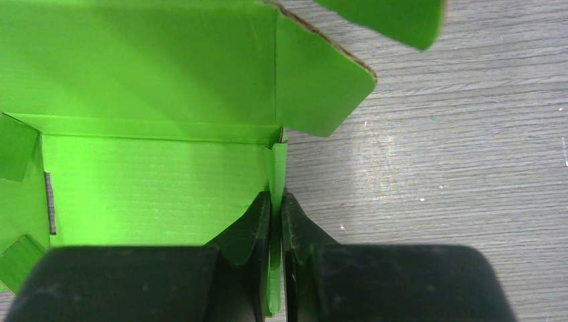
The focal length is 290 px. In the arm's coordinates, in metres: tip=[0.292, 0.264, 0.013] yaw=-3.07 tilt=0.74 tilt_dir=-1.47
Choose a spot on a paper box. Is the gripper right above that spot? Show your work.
Paper box: at (157, 88)
Going straight down, the gripper lands at: (275, 197)
Error right in the picture ≈ -0.041 m
Error up in the picture ≈ 0.052 m
Picture right, in the arm's axes = (cos(yaw), sin(yaw)) = (cos(-3.07), sin(-3.07)) = (-0.997, -0.072)
Picture up, in the arm's axes = (-sin(yaw), cos(yaw)) = (0.072, -0.997)
Move = error right · picture right + error up · picture up = -0.041 · (-0.997, -0.072) + 0.052 · (0.072, -0.997) = (0.045, -0.049) m
Goal = tip + move = (0.292, 0.264) + (0.045, -0.049) = (0.337, 0.215) m
Length of the move = √(0.045² + (-0.049)²) = 0.067 m
Lined up (within 0.02 m)? 0.067 ≥ 0.02, so no
